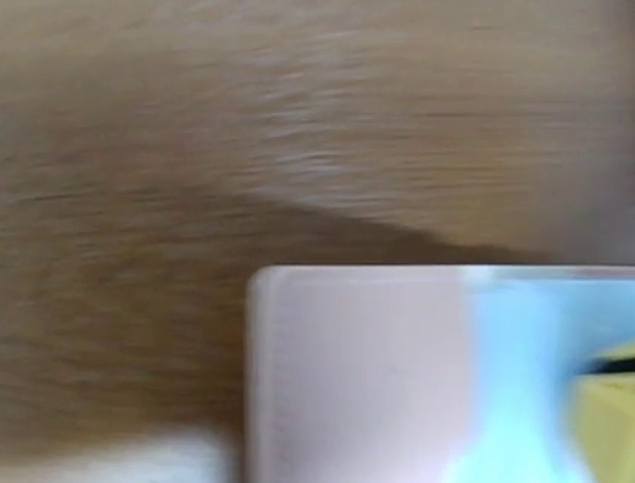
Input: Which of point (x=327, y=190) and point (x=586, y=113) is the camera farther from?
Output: Point (x=586, y=113)
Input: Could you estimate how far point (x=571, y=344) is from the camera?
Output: Around 6.3 inches
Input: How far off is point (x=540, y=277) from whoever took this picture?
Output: Around 6.3 inches
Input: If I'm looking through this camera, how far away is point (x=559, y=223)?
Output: Around 6.5 inches
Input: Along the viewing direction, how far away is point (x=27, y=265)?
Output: Around 5.0 inches
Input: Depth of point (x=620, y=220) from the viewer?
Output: Around 6.7 inches
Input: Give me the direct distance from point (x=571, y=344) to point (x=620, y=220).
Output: Around 1.6 inches
